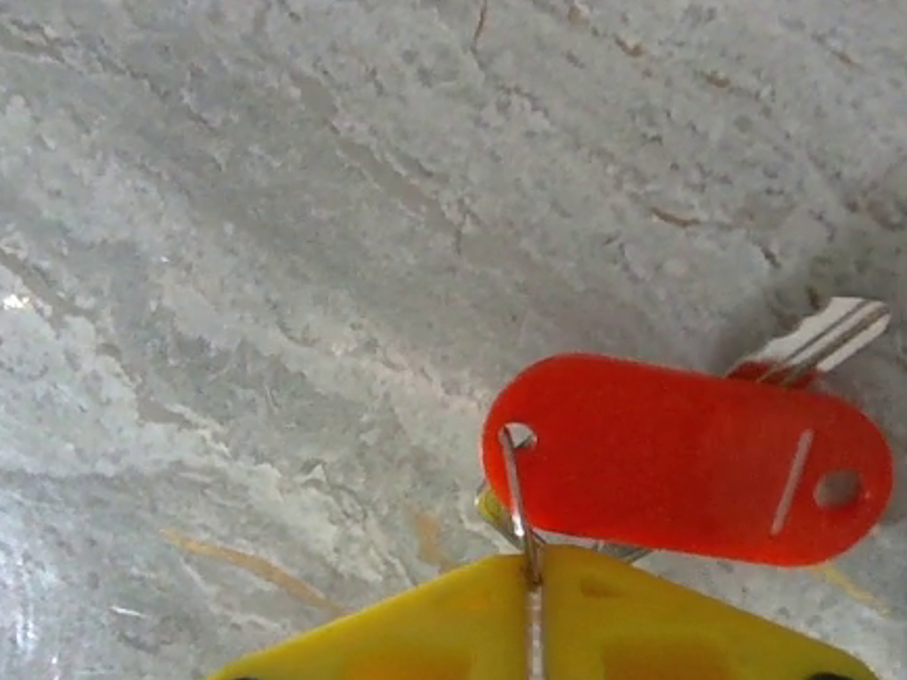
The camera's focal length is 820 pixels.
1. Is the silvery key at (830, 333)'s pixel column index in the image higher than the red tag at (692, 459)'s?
yes
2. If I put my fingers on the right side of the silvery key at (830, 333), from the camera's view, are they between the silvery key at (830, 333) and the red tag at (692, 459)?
no
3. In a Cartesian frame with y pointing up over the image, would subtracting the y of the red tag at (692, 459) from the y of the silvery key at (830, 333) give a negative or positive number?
positive
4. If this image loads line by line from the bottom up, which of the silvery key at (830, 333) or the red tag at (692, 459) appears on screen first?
the red tag
